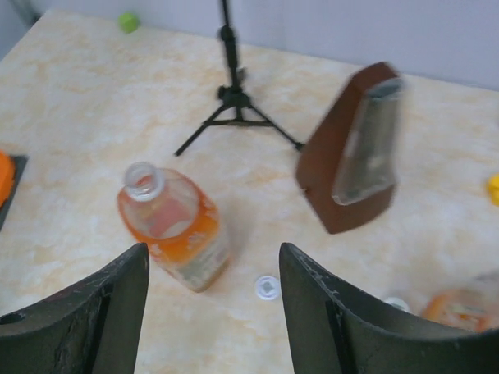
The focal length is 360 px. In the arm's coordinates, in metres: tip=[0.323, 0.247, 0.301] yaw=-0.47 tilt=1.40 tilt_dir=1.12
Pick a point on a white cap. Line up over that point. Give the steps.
White cap: pixel (267, 286)
Going straight down, the gripper lands at: (246, 347)
Gap right in the image ≈ 0.028 m
Gap up in the image ≈ 0.065 m
Image right, in the arm's axes = (cos(yaw), sin(yaw)) = (cos(-0.47), sin(-0.47)) = (0.892, -0.453)
Image up, in the arm's axes = (-sin(yaw), cos(yaw)) = (0.453, 0.892)
Move = gap right × image right + gap up × image up = 0.028 × (0.892, -0.453) + 0.065 × (0.453, 0.892) = (0.054, 0.045) m
Target = tip + move = (0.323, 0.247) + (0.054, 0.045) = (0.377, 0.292) m
Distance to move = √(0.054² + 0.045²) = 0.070 m
Lined up before the move (within 0.02 m)? 0.070 ≥ 0.02, so no
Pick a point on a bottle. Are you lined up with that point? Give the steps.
Bottle: pixel (168, 212)
Going straight down, the gripper lands at: (246, 347)
Gap right in the image ≈ -0.055 m
Gap up in the image ≈ 0.084 m
Image right, in the arm's axes = (cos(yaw), sin(yaw)) = (cos(-0.47), sin(-0.47)) = (0.892, -0.453)
Image up, in the arm's axes = (-sin(yaw), cos(yaw)) = (0.453, 0.892)
Move = gap right × image right + gap up × image up = -0.055 × (0.892, -0.453) + 0.084 × (0.453, 0.892) = (-0.011, 0.100) m
Target = tip + move = (0.323, 0.247) + (-0.011, 0.100) = (0.312, 0.347) m
Distance to move = √((-0.011)² + 0.100²) = 0.101 m
Lined up (within 0.02 m)? 0.101 ≥ 0.02, so no
